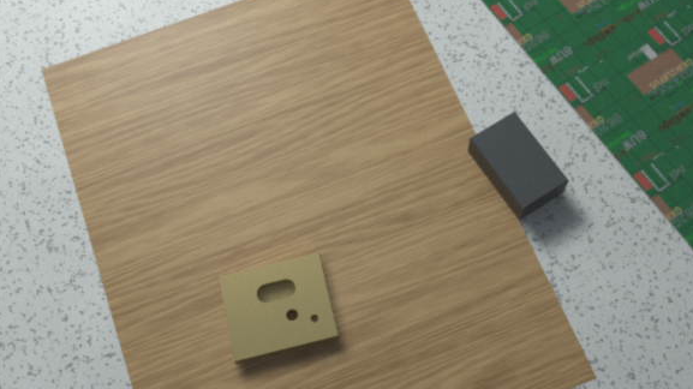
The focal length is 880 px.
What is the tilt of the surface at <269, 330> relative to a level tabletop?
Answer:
~0°
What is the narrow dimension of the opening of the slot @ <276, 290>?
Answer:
~0.6 inches
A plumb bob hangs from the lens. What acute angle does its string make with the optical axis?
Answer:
~21°
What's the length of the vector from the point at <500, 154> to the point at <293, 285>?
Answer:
~7.7 inches
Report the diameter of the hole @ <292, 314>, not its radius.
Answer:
~0.4 inches
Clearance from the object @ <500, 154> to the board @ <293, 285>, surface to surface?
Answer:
~6.0 inches
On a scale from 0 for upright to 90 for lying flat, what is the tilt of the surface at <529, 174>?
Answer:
~90°
